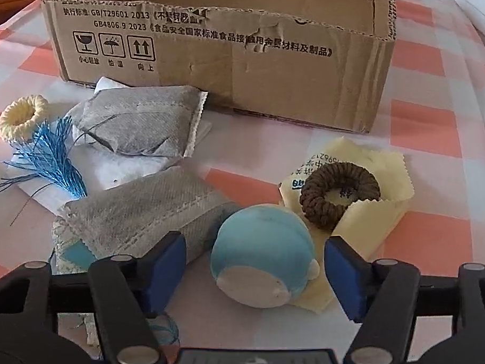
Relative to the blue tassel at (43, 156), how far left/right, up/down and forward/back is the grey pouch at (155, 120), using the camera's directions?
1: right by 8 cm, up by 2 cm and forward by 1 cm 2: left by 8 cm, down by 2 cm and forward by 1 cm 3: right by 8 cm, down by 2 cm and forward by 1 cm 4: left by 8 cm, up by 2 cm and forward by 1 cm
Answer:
1
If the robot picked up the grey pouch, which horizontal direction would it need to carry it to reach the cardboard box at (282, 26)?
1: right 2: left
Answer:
1
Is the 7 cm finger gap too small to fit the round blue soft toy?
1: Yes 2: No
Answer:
2
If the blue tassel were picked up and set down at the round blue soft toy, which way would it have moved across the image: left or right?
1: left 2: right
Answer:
2
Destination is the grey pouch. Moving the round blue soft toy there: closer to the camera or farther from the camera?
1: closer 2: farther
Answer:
2
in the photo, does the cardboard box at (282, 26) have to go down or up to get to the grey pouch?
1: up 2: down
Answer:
2
